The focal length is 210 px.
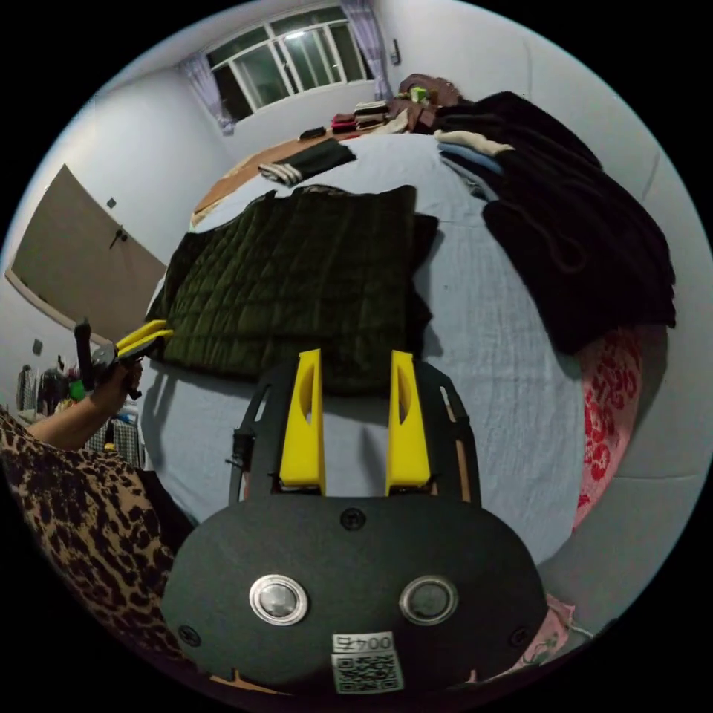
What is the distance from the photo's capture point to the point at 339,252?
0.877 ft

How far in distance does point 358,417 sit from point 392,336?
98mm

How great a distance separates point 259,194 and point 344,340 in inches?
26.36

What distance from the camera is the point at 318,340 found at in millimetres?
231

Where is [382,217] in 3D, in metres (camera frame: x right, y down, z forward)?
(0.039, -0.230, 0.279)

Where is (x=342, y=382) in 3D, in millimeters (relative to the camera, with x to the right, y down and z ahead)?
(-17, 20, 219)

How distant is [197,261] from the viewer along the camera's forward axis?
15.28 inches

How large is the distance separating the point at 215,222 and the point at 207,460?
72.6cm

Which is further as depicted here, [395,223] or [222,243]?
[222,243]

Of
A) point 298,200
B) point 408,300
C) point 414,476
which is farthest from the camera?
point 298,200

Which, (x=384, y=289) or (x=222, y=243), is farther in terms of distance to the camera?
(x=222, y=243)

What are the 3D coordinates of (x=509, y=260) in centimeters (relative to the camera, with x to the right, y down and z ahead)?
(24.2, -16.5, 25.5)

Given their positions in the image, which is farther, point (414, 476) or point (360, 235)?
point (360, 235)

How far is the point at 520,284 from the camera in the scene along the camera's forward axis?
0.240m

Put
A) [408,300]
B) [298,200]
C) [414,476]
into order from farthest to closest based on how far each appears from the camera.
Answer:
[298,200] → [408,300] → [414,476]

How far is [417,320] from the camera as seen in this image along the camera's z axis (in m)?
0.221

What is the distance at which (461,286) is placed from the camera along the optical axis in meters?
0.258

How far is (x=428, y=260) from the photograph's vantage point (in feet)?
0.925

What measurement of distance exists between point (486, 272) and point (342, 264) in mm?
212

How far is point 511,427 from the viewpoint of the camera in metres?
0.191

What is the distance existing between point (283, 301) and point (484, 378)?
0.874ft

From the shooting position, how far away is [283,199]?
1.184 feet

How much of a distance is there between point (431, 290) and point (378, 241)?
0.100 meters
